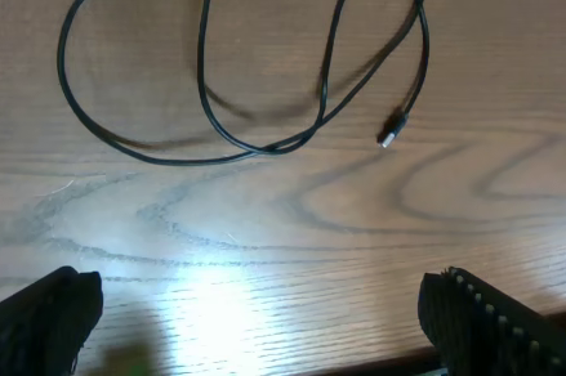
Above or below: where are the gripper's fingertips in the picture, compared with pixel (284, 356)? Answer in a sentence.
In the picture, the gripper's fingertips are above pixel (284, 356).

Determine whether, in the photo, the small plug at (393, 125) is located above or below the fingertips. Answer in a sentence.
The small plug at (393, 125) appears above the fingertips in the photo.

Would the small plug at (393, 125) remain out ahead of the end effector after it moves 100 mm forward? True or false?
true

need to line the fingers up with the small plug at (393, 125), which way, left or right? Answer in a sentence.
With respect to the fingers, the small plug at (393, 125) is located on the right.

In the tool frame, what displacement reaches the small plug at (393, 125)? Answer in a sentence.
In the end effector's own frame, reaching the small plug at (393, 125) takes a move of 116 mm to the right, 77 mm down and 271 mm forward.

